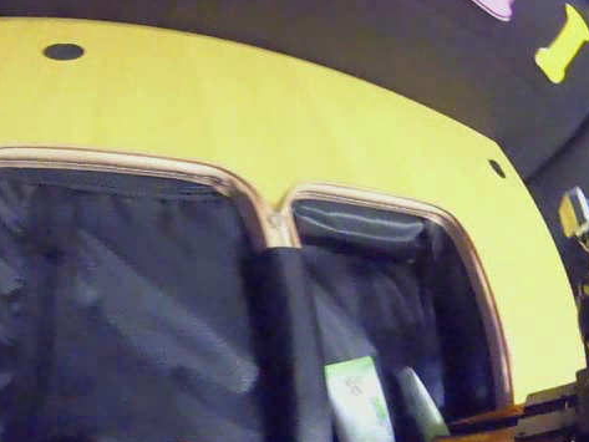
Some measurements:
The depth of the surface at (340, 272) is 32.2 centimetres.
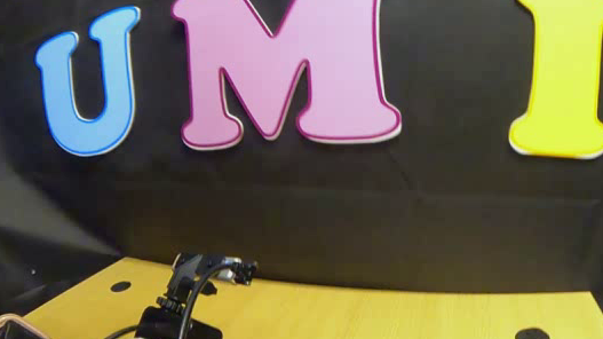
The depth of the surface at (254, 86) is 54.9 centimetres.
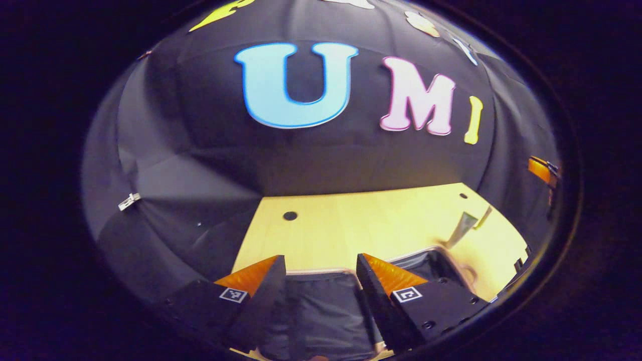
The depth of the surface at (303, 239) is 44.0 centimetres.
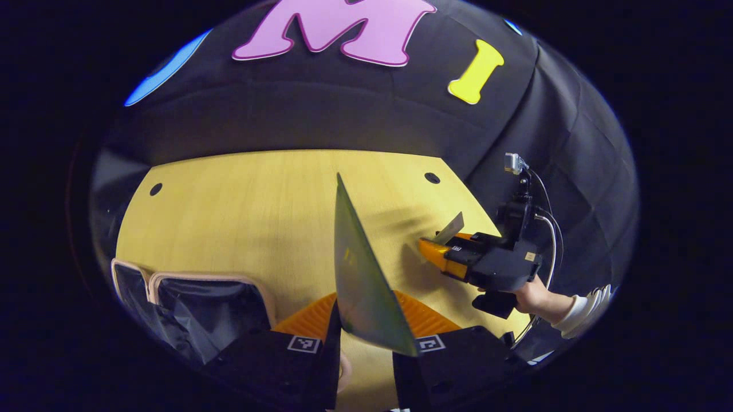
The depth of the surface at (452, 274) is 24.0 centimetres.
